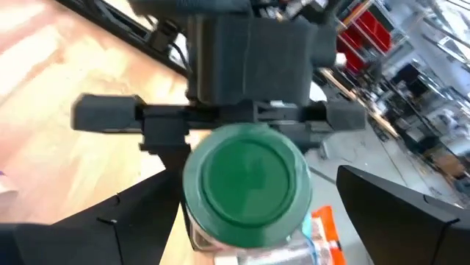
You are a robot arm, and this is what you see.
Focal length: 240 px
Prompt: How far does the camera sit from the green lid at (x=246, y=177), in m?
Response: 0.080 meters.

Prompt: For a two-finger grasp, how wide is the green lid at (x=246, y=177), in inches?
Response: 1.7 inches.

